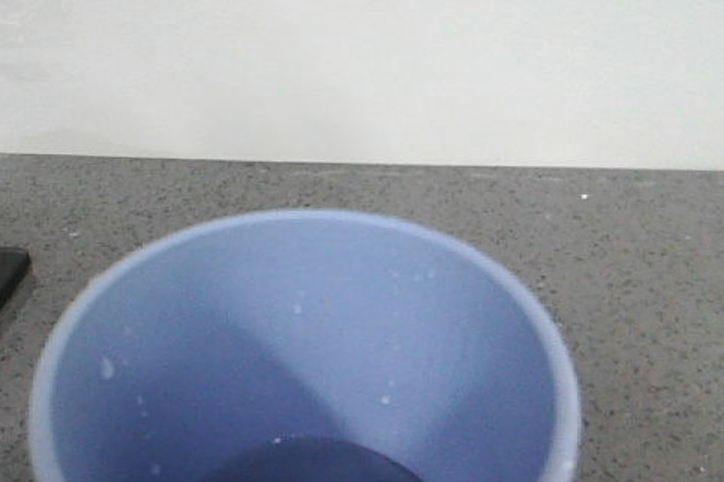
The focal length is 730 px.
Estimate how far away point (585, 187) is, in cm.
37.1
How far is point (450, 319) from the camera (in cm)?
13.7
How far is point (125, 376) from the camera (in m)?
0.128
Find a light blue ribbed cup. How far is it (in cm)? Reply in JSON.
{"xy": [369, 331], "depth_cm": 14.8}
